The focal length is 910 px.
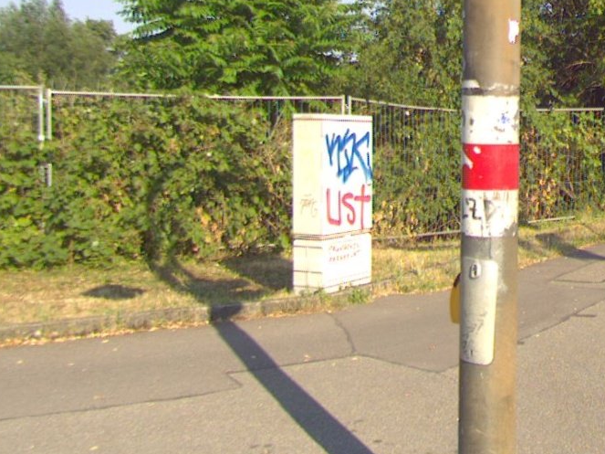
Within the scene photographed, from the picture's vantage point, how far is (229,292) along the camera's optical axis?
799 cm

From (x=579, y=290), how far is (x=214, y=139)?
4.77m

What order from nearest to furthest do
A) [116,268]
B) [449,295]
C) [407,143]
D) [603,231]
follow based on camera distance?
[449,295]
[116,268]
[603,231]
[407,143]

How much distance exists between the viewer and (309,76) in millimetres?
13952

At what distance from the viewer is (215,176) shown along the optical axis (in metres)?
11.6

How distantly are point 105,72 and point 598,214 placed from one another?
7.40 meters

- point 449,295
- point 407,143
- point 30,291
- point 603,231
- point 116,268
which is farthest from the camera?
point 407,143

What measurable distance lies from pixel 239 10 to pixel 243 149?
2.53 meters

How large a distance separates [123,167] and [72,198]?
0.66 metres

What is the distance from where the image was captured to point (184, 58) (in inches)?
493

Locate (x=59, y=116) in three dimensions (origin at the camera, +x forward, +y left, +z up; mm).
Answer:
(11403, 2724, 1257)

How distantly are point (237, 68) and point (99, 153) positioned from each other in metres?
2.18

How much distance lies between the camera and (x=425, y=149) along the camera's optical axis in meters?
12.9

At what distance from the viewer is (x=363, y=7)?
1487cm

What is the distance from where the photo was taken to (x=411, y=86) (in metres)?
12.7

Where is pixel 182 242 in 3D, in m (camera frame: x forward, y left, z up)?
(11.03, 1.30, -0.16)

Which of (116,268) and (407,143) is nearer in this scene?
(116,268)

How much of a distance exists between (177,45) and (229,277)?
4.51 metres

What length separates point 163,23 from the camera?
12966 millimetres

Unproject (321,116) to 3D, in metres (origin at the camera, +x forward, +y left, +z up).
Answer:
(11.73, -0.26, 1.35)

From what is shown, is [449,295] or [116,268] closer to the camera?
[449,295]

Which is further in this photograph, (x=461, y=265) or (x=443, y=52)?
(x=443, y=52)

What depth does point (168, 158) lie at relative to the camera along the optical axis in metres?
11.3
